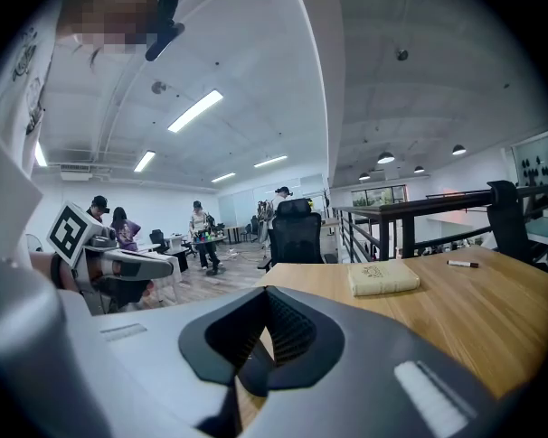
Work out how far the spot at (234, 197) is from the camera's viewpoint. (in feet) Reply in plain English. Maybe 20.8 feet.
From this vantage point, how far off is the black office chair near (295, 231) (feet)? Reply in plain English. Estimated at 4.6 feet.
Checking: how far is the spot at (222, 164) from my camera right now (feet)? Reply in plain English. Approximately 19.0 feet.
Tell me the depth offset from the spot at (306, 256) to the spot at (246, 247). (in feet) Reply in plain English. The spot at (246, 247) is farther by 12.0 feet.
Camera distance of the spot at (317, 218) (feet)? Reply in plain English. It's about 4.5 feet away.
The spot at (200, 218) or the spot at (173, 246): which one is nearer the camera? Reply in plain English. The nearer one is the spot at (200, 218).
